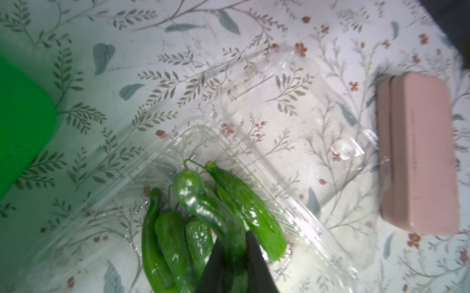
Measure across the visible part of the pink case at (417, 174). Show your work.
Actual size ≈ 16.4 cm
Opposite edges: (413, 72), (420, 234)
Size in the image = √((420 - 413)² + (234 - 72)²) = 162 px
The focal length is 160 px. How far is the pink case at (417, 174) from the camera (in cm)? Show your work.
Depth = focal length · actual size / size in the image = 160 · 16.4 / 162 = 16.2 cm
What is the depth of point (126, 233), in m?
0.142
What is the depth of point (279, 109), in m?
0.182
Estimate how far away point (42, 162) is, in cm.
13.7
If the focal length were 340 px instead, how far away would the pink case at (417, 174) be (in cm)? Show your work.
Depth = focal length · actual size / size in the image = 340 · 16.4 / 162 = 34.4 cm
